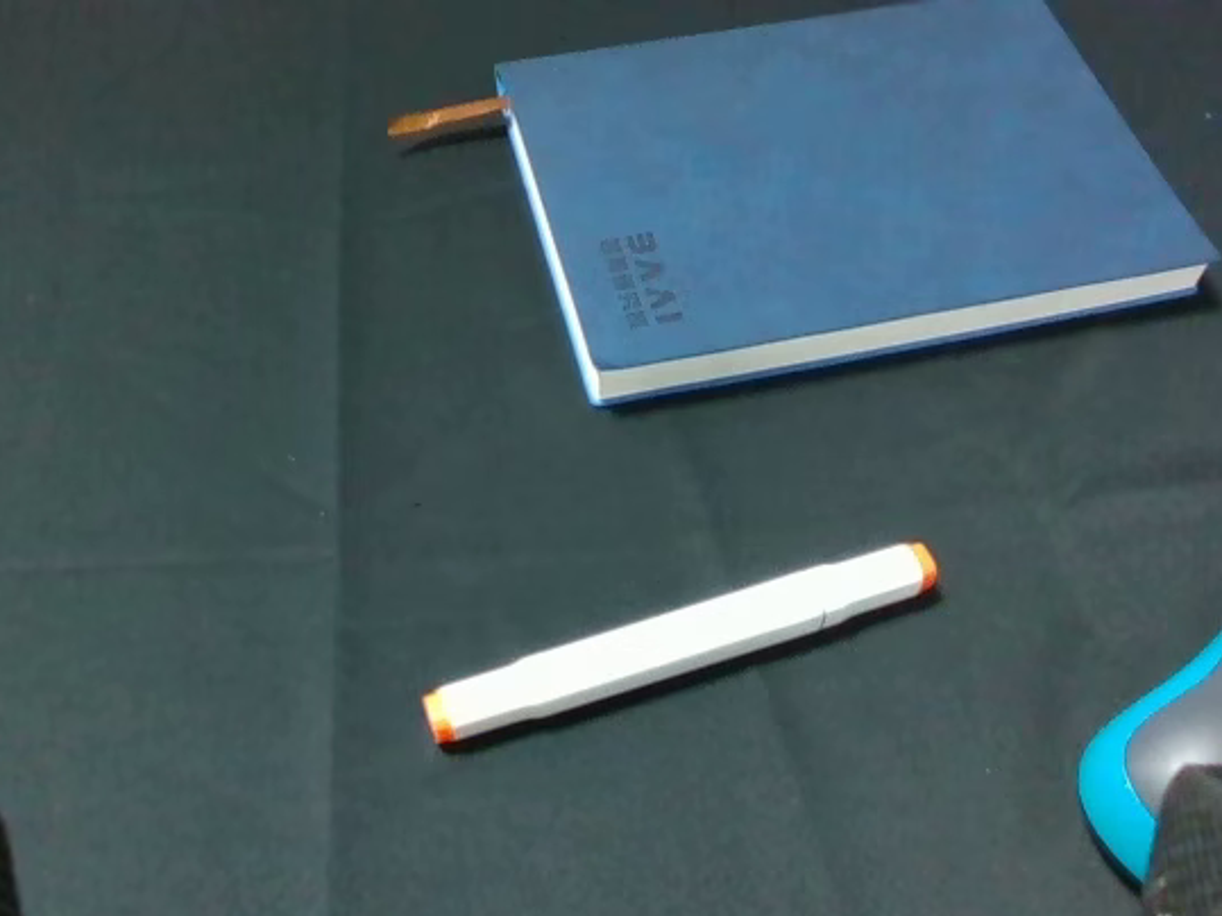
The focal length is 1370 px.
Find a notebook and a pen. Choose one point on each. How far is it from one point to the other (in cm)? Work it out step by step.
Notebook: pixel (844, 187), depth ≈ 46.8 cm
Pen: pixel (679, 647), depth ≈ 37.5 cm
Difference across the image ≈ 16.3 cm
Depth difference = 46.8 - 37.5 = 9.3 cm
Straight-line distance = sqrt(difference across the image^2 + depth difference^2) = sqrt(16.3^2 + 9.3^2) = 18.8 cm
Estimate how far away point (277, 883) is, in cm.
35.4
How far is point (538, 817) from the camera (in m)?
0.362
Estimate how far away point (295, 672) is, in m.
0.389
